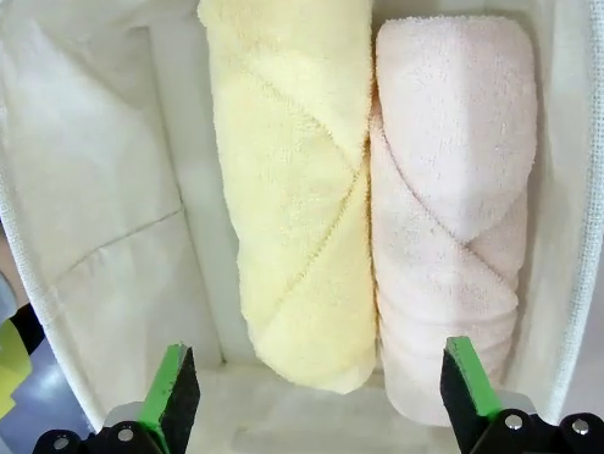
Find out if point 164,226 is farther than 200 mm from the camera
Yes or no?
yes
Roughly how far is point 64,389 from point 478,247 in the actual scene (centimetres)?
approximately 217.9 cm
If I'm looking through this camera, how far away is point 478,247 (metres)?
approximately 0.186 m
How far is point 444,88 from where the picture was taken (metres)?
approximately 0.163 m
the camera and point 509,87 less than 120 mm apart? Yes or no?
no
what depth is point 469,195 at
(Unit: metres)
approximately 0.176 m
